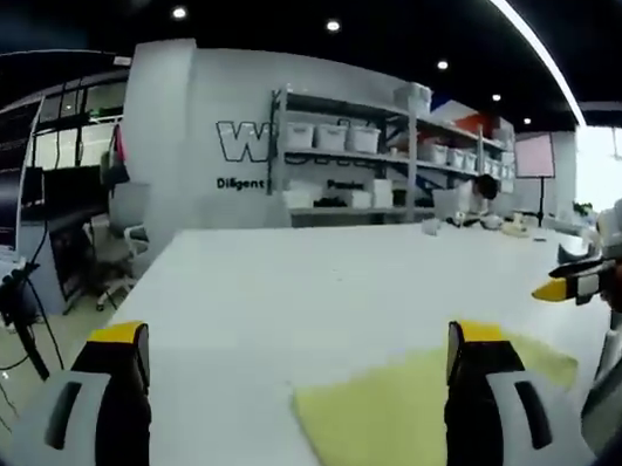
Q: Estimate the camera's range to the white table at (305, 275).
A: 605 mm
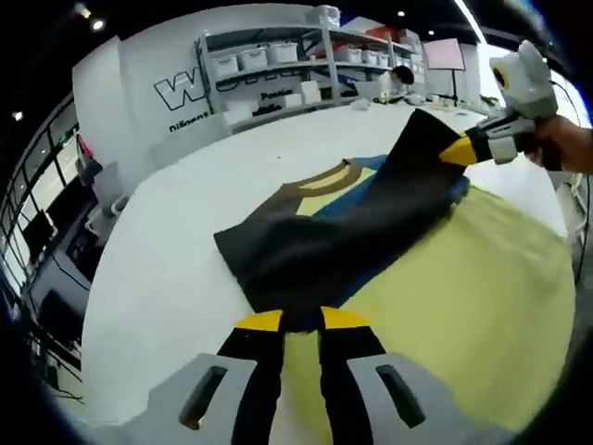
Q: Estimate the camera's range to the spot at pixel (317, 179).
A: 296 mm
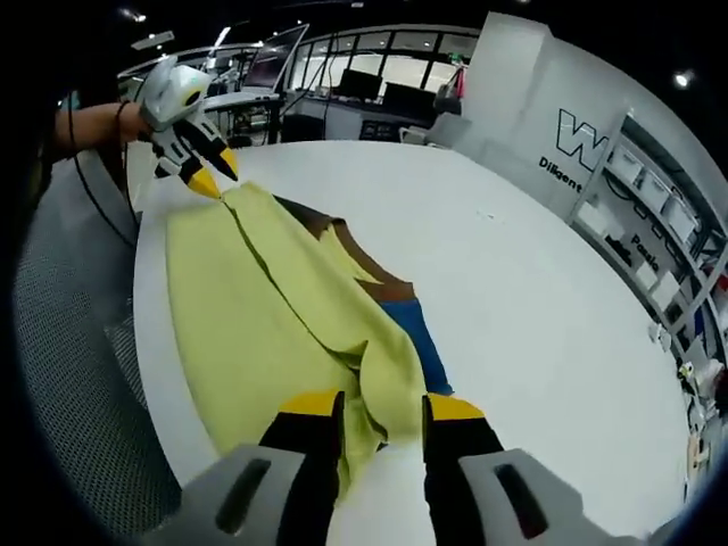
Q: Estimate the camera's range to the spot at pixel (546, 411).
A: 167 mm
